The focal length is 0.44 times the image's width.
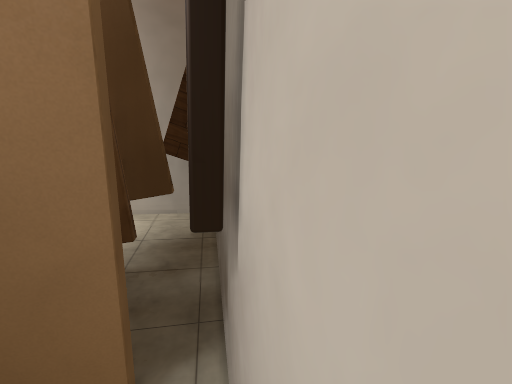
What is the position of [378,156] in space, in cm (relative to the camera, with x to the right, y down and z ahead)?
(4.6, -1.3, 8.7)

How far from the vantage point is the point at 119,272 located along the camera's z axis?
0.586 metres

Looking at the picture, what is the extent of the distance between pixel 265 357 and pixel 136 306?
0.999 m

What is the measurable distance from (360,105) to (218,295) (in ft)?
3.897

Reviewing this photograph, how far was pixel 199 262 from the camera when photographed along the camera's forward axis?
1.419 m

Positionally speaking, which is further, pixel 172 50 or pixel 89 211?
pixel 172 50

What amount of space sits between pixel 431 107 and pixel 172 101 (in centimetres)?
225.5

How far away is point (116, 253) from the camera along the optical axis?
0.568 meters

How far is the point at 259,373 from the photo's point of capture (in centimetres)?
29.3

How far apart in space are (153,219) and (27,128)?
172.1 cm

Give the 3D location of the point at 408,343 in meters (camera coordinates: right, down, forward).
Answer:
(0.049, 0.048, 0.075)

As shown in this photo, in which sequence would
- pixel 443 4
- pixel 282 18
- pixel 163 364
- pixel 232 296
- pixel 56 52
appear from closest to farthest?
1. pixel 443 4
2. pixel 282 18
3. pixel 56 52
4. pixel 232 296
5. pixel 163 364

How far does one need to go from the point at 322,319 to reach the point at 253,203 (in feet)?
0.685

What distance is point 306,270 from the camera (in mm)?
152

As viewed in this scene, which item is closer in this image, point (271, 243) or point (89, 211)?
point (271, 243)

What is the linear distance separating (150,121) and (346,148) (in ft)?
4.334

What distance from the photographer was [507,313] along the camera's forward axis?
1.96 inches

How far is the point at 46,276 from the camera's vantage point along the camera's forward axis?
54.5 cm

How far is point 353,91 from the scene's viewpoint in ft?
0.336

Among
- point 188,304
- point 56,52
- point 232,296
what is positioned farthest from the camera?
point 188,304

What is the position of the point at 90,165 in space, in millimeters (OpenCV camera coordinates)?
(-360, -58, 509)

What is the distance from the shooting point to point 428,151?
0.222ft
